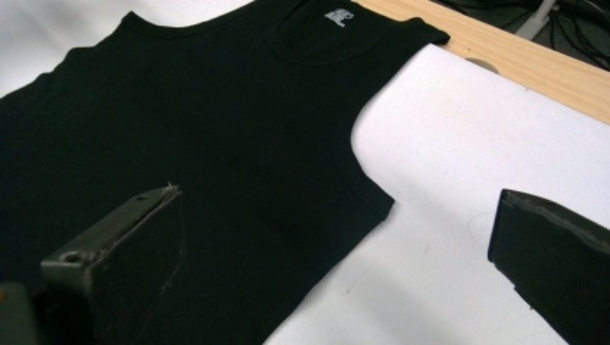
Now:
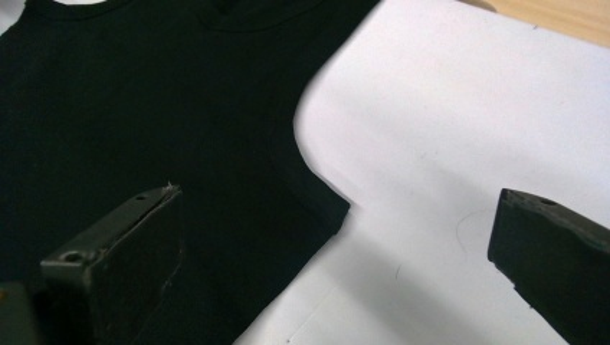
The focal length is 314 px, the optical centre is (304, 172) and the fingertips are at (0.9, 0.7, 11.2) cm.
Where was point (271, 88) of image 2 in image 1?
[333, 111]
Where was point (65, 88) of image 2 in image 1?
[160, 93]
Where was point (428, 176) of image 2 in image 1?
[448, 187]
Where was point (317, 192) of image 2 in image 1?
[369, 189]
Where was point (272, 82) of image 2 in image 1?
[333, 107]
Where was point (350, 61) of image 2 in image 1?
[391, 97]
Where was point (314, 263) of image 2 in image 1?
[366, 241]
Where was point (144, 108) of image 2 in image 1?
[230, 116]
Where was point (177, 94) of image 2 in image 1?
[257, 107]
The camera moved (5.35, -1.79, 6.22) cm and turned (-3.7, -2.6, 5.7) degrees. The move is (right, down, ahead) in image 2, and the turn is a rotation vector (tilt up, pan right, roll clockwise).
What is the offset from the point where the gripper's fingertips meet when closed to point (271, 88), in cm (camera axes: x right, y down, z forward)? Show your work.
Same point in image 1: (333, 111)
Lens distortion: small
With the camera's turn undone = (333, 111) rotated by (3.7, 2.6, -5.7) degrees = (341, 86)
Shift in x = 341 − 271 = 70 px
Pixels from centre = 341 − 304 = 37 px
Depth = (focal length × move right − pixels from centre × move ahead) ÷ shift = (314 × 5.35 − 37 × 6.22) ÷ 70 = (1679.9 − 230.14) ÷ 70 = 1449.76 ÷ 70 = 20.7 cm
Right of the camera = (x − centre x) × depth ÷ focal length = (271 − 304) × 20.7 ÷ 314 = -2.2 cm
Down from the camera = (y − centre y) × depth ÷ focal length = (88 − 172) × 20.7 ÷ 314 = -5.5 cm
From the fingertips = (right, down, depth) − fingertips = (-2.2, -5.5, 20.7) − (0.9, 0.7, 11.2) = (-3.1, -6.2, 9.5) cm
Between the fingers? no
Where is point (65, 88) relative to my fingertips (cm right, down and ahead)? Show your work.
Same point in image 1: (160, 93)
Lens distortion: small
With the camera's turn undone = (160, 93) rotated by (3.7, 2.6, -5.7) degrees = (167, 87)
Shift in x = 167 − 65 = 102 px
Pixels from centre = 167 − 304 = -137 px
Depth = (focal length × move right − pixels from centre × move ahead) ÷ shift = (314 × 5.35 − (-137) × 6.22) ÷ 102 = (1679.9 − (-852.14)) ÷ 102 = 2532.04 ÷ 102 = 24.8 cm
Right of the camera ≈ -19.1 cm
Down from the camera ≈ -6.7 cm
From the fingertips = (right, down, depth) − fingertips = (-19.1, -6.7, 24.8) − (0.9, 0.7, 11.2) = (-20.0, -7.4, 13.6) cm
Between the fingers? no
